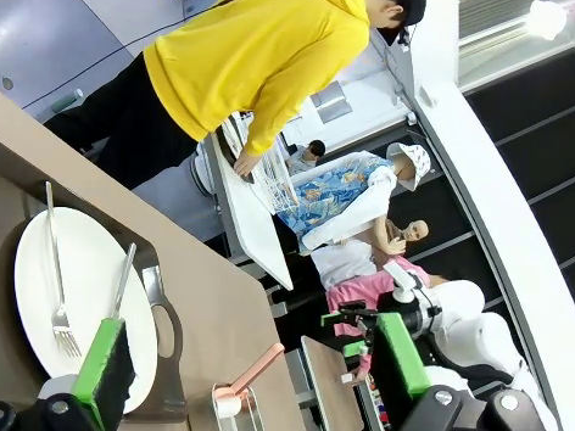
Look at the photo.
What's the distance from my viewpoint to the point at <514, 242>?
3.46 meters.
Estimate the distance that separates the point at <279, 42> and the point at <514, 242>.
3.12 meters.
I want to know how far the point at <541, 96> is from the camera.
3.71 meters.
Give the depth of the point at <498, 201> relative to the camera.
3.60 meters.
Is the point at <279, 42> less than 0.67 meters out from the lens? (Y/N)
N.
